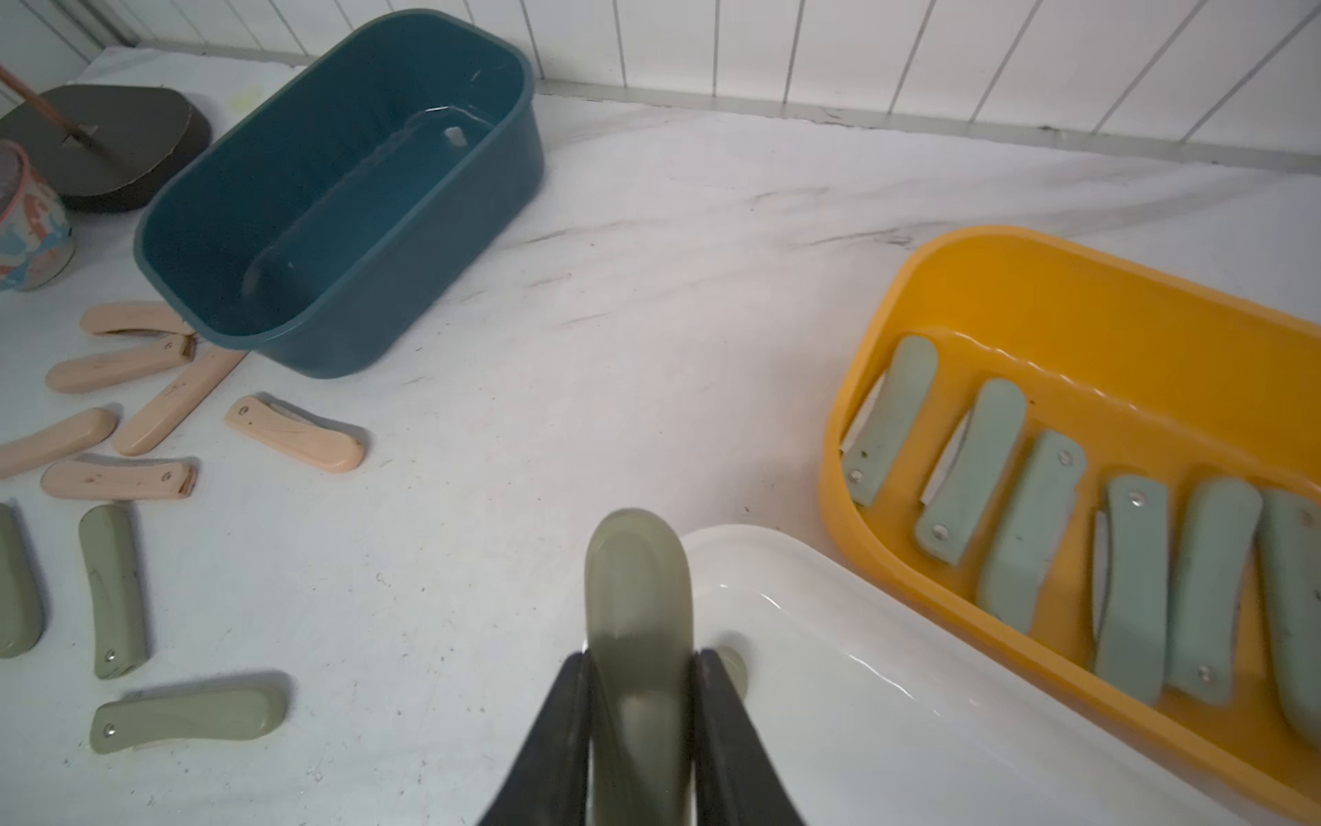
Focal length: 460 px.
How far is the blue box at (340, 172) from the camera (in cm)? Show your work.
Actual span ≈ 17.0 cm
Endpoints: (268, 100), (451, 284)
Span in the image = √((451 - 268)² + (284 - 100)²) = 260 px
Depth = focal length × actual span / span in the image = 460 × 17.0 / 260 = 30.1 cm
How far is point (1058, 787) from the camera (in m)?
0.18
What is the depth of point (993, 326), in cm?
24.3
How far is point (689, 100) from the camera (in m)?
0.38
